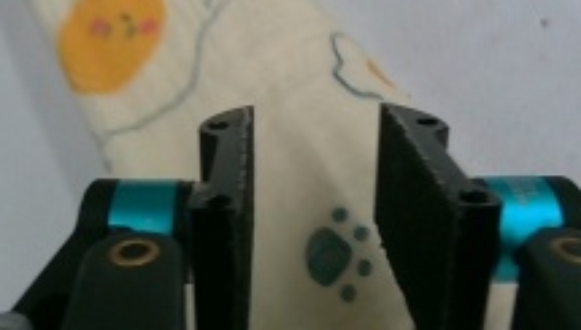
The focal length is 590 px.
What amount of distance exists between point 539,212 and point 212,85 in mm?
93

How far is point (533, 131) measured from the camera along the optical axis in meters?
0.145

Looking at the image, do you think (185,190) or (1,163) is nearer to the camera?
(185,190)

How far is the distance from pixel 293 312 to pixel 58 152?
0.308 feet

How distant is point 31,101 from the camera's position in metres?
0.182

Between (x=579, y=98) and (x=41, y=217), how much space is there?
0.145m

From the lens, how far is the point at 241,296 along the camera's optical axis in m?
0.076

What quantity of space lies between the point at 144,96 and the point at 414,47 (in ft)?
0.248

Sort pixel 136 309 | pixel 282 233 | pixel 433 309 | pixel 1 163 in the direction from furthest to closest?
pixel 1 163 → pixel 282 233 → pixel 433 309 → pixel 136 309

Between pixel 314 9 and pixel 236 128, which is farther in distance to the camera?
pixel 314 9

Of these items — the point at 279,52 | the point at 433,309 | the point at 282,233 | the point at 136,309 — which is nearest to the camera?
the point at 136,309

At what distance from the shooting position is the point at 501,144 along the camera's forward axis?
14.5cm

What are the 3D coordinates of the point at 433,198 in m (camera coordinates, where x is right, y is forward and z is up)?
(0.019, 0.081, -0.004)

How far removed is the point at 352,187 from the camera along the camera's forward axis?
5.11 inches

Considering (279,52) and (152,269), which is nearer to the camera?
(152,269)

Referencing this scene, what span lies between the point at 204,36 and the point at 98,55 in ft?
0.113

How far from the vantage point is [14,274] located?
0.512 ft

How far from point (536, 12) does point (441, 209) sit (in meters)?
0.103

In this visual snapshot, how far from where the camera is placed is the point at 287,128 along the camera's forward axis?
139 millimetres

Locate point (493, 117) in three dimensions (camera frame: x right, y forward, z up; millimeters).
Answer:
(50, 148, 12)

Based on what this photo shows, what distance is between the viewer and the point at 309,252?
4.78 inches

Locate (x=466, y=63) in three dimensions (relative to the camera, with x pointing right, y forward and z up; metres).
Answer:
(0.046, 0.155, 0.027)

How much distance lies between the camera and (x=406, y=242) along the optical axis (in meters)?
0.091
